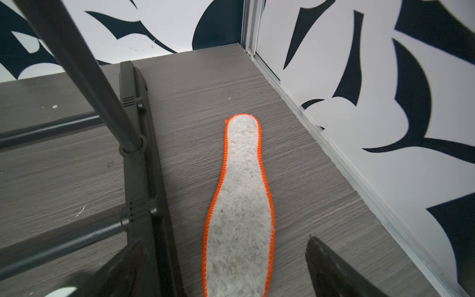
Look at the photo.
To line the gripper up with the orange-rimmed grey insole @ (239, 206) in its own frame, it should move 1.1 centimeters to the right and 5.2 centimeters down.
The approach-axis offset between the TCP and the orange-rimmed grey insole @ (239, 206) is 8.2 centimeters.
